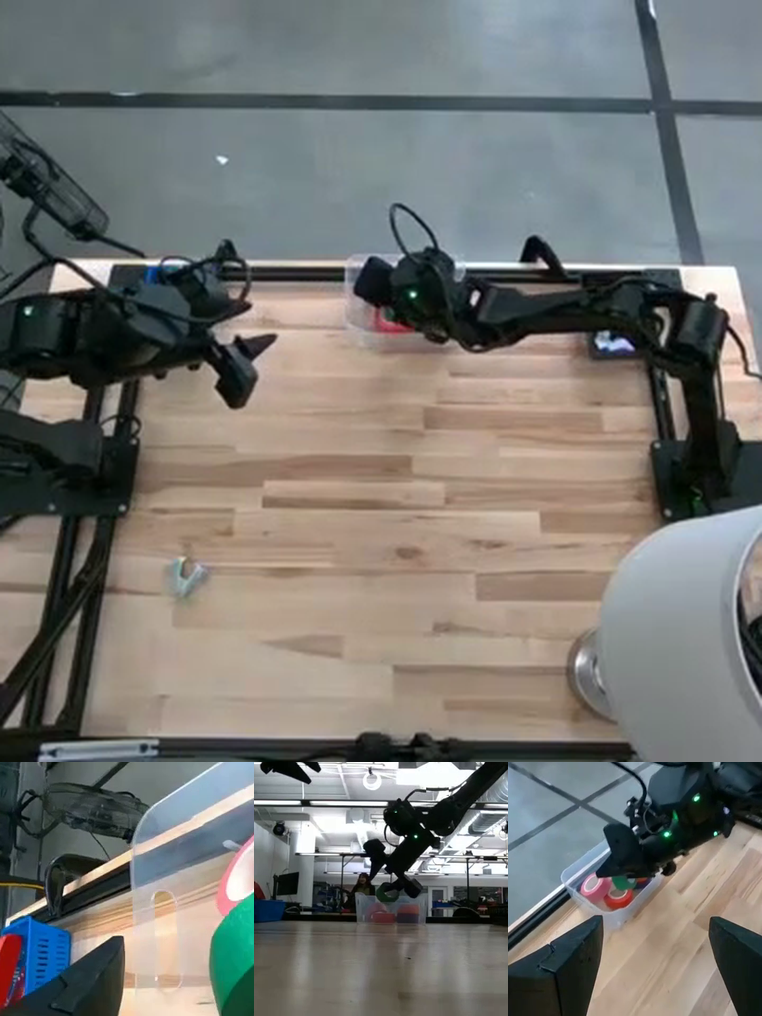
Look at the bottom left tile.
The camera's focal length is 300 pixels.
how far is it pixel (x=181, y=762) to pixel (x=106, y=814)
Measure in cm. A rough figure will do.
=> approx 53 cm
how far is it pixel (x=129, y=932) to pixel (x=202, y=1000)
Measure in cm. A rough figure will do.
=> approx 11 cm
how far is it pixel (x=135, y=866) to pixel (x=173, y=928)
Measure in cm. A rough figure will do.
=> approx 10 cm
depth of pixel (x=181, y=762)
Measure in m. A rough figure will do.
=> Estimated at 1.48 m.
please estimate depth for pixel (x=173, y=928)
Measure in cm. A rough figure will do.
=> Maybe 26 cm.
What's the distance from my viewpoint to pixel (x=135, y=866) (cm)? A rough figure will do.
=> Roughly 18 cm from the viewpoint.
